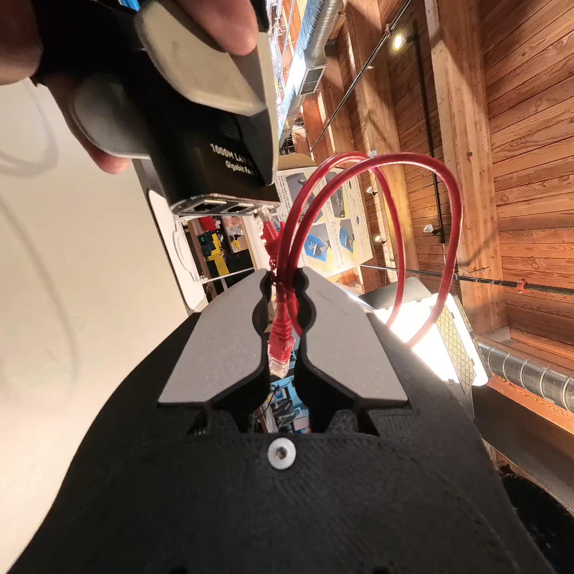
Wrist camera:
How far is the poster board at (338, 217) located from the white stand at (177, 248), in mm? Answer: 424
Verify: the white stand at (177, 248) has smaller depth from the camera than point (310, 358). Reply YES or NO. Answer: NO
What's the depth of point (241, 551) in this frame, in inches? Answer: 1.5
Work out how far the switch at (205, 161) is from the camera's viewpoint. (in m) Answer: 0.092
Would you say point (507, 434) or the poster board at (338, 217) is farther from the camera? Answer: point (507, 434)
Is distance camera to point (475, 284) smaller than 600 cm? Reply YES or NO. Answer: YES
